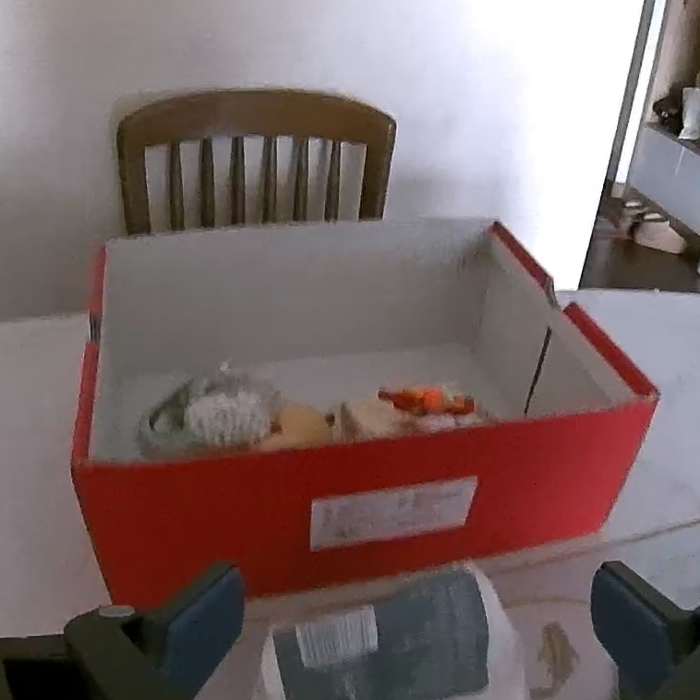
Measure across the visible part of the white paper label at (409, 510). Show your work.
Real span ≈ 8.0 cm
Opposite edges: (310, 525), (472, 501)
Apparent span = √((472 - 310)² + (525 - 501)²) = 164 px
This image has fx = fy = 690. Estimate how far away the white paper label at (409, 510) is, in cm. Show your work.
Distance = focal length × real span / apparent span = 690 × 8.0 / 164 = 33.7 cm
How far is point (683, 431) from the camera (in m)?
0.502
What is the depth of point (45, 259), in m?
1.089
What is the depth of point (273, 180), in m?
1.125
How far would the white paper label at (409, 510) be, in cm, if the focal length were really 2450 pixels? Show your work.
Distance = focal length × real span / apparent span = 2450 × 8.0 / 164 = 119.5 cm
